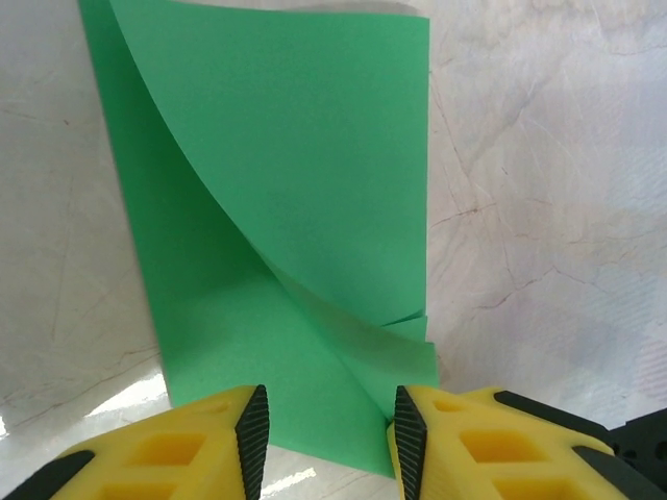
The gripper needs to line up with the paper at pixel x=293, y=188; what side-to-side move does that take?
Should be 0.010 m left.

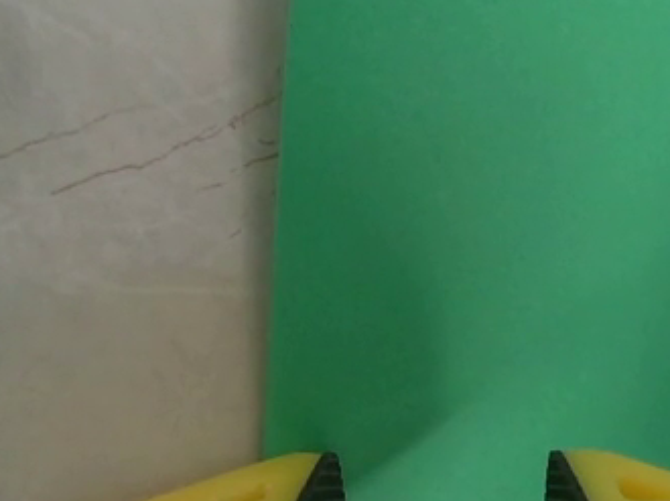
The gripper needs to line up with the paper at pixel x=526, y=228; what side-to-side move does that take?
Should be 0.012 m right.

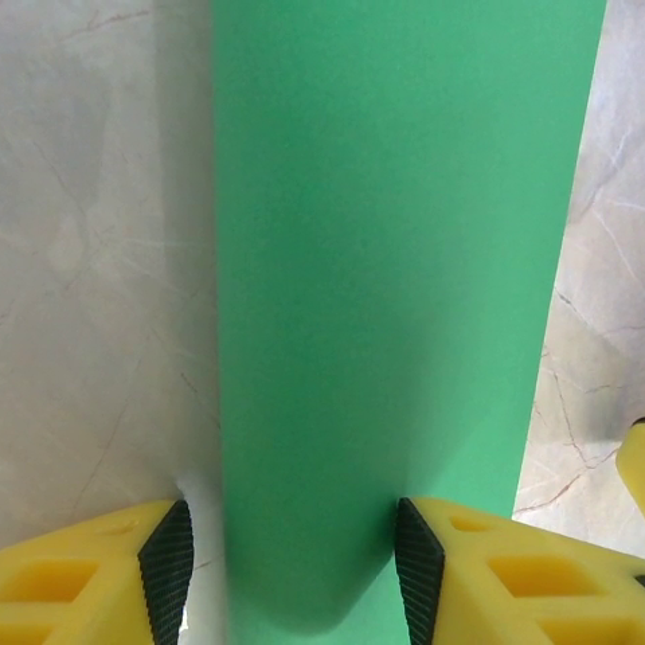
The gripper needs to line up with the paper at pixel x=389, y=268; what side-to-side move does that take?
Should be 0.017 m right.

